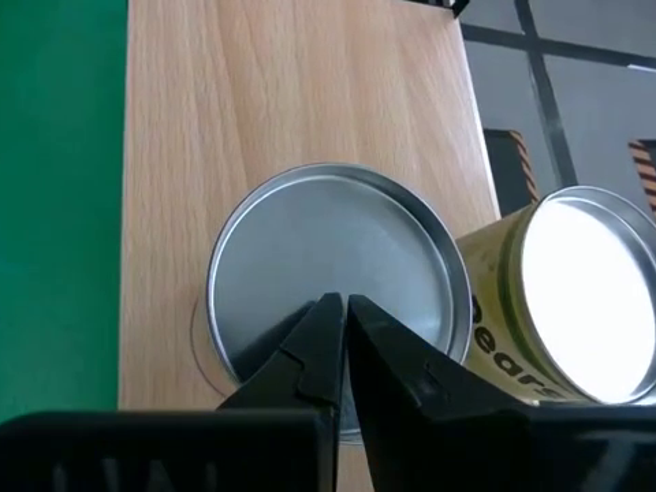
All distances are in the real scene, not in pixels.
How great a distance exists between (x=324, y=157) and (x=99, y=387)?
155 millimetres

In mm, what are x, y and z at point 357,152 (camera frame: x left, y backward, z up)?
(-15, -232, 49)

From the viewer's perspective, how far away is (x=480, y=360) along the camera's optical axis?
146 mm

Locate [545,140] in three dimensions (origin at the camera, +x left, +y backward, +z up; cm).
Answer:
(-73.7, -153.1, 35.9)

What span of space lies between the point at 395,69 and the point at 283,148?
88mm

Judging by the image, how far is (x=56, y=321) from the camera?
0.206 metres

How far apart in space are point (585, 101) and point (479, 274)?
1838mm

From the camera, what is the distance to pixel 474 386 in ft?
0.213

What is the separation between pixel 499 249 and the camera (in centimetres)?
13.5

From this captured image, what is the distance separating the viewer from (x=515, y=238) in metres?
0.131

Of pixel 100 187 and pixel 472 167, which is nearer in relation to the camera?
pixel 100 187

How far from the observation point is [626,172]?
1.619 metres

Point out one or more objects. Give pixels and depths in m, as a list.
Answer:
- shelf can [334,239]: 0.113 m

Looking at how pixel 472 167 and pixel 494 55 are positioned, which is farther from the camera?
pixel 494 55

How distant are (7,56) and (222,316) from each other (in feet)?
0.752

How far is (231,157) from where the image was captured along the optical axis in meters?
0.209

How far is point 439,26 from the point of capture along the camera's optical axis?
10.82 inches
